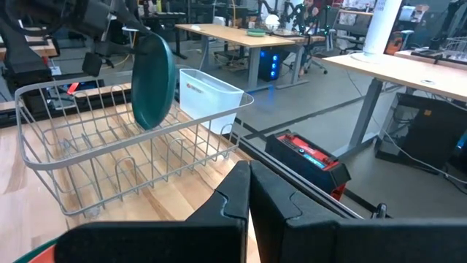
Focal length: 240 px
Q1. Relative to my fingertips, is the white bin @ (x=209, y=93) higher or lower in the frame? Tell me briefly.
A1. In the frame, the white bin @ (x=209, y=93) appears higher than the fingertips.

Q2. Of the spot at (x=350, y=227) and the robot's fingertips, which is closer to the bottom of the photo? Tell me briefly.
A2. The spot at (x=350, y=227) is nearer the bottom of the photo than the robot's fingertips.

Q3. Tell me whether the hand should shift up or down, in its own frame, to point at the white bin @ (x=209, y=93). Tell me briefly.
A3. Shift down.

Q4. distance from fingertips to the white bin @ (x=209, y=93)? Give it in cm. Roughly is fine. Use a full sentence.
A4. The distance separating the white bin @ (x=209, y=93) from the fingertips is 41cm.

